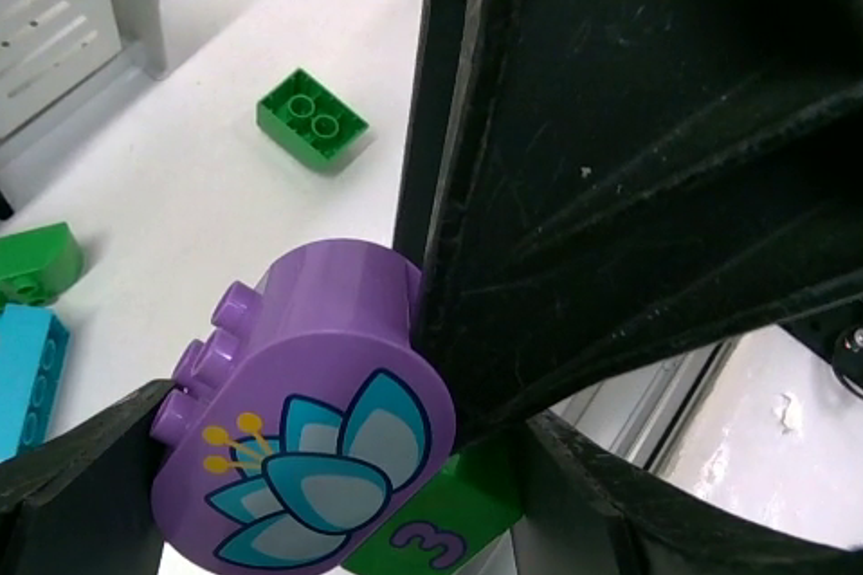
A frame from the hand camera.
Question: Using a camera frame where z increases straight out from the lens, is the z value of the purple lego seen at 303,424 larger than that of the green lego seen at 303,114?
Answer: no

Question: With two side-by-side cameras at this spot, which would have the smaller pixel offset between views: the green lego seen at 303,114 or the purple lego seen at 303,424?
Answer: the green lego

